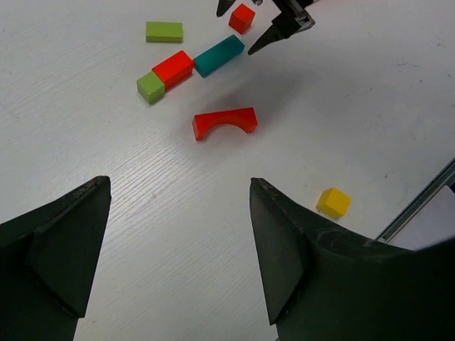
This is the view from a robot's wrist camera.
When swapping the small red cube located at (241, 19) and the small green wooden cube located at (150, 86), which object travels toward the left of the frame: the small red cube located at (241, 19) or the small green wooden cube located at (150, 86)?
Answer:
the small red cube
If you cut the picture in two and binned the half without the small green wooden cube located at (150, 86), which half, left or right, did you bin?
Answer:
right
